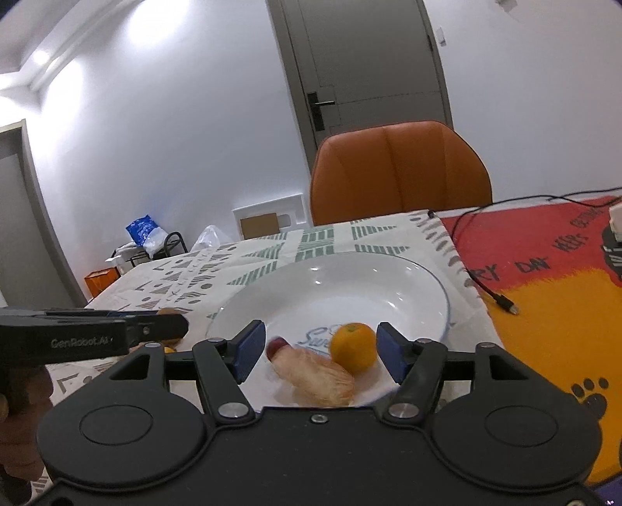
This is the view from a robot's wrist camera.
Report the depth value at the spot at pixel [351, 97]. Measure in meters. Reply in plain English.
From the lens, the spot at pixel [351, 97] is about 1.460m away.

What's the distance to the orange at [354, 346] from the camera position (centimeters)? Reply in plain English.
The orange at [354, 346] sits 19.8cm from the camera.

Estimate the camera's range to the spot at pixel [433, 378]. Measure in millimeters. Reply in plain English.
From the viewpoint of this photo, the spot at pixel [433, 378] is 68mm away.

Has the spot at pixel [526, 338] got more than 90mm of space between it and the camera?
yes

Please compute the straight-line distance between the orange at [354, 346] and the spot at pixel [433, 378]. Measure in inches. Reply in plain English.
Taking depth into account, the orange at [354, 346] and the spot at pixel [433, 378] are 5.3in apart.

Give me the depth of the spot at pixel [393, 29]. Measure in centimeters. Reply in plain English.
The range from the camera to the spot at pixel [393, 29] is 124.8cm.

